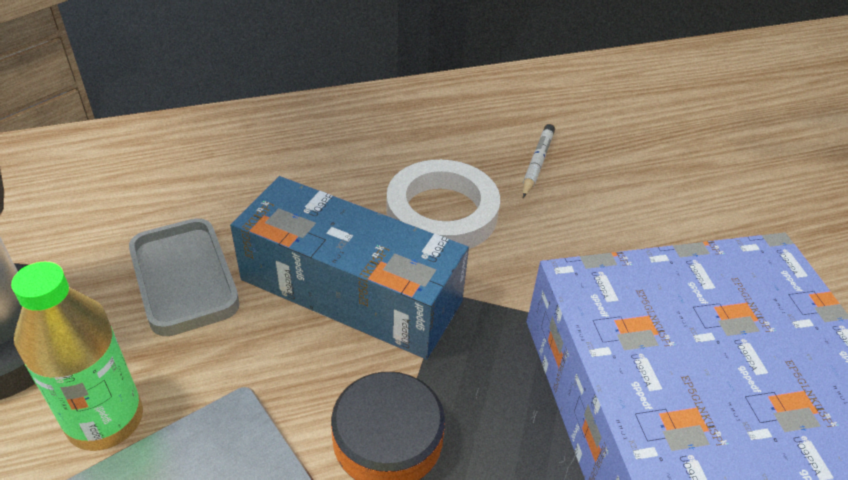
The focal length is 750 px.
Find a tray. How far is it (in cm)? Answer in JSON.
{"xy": [183, 277], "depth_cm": 68.5}
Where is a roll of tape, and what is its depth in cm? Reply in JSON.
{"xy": [449, 180], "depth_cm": 78.4}
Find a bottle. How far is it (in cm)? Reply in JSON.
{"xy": [74, 359], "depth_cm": 48.9}
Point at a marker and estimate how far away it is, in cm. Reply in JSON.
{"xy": [538, 158], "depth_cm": 81.6}
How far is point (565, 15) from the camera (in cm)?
263.5
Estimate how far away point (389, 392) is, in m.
0.57
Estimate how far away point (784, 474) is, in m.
0.48
